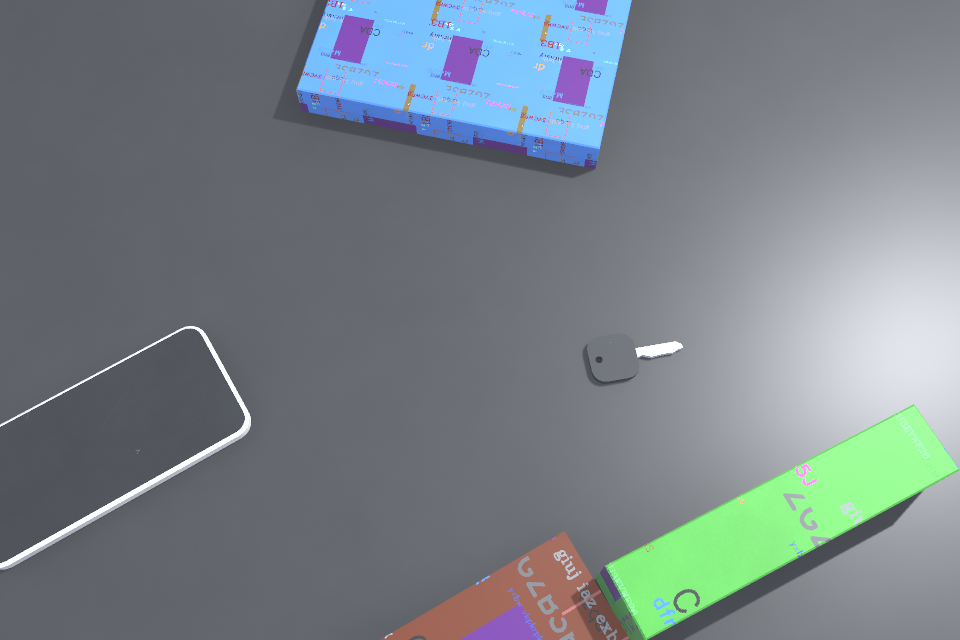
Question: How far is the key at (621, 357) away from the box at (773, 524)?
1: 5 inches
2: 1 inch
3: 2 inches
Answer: 1

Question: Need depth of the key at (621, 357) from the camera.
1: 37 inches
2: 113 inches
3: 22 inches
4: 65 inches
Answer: 3

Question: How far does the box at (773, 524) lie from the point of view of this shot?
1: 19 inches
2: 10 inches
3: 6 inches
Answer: 1

